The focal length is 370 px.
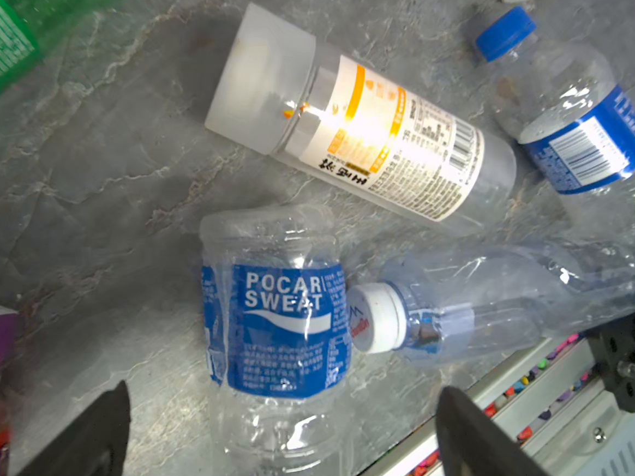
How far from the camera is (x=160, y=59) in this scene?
0.582ft

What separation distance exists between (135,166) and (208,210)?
0.043 metres

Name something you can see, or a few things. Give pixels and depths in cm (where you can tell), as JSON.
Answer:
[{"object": "clear white-capped bottle", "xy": [496, 300]}, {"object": "crushed Pocari Sweat bottle", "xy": [275, 334], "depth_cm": 14.5}]

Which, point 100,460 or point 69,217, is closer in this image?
point 100,460

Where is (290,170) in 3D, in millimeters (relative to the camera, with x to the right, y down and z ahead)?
(-16, -37, 209)

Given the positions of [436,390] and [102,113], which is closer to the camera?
[102,113]

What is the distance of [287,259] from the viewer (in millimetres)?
147

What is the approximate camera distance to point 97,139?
0.546ft

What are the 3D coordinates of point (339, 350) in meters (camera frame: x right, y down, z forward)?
(0.008, 0.044, 0.163)

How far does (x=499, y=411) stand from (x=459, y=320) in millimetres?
120

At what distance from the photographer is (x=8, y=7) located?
111 mm

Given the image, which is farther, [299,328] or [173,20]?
[173,20]

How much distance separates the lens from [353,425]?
22.8 centimetres

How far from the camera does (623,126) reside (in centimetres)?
22.9

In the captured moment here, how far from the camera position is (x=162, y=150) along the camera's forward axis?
0.588 feet

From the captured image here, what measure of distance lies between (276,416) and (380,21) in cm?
21.9

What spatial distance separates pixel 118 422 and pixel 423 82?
24.0 centimetres

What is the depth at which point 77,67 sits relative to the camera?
16.1 cm
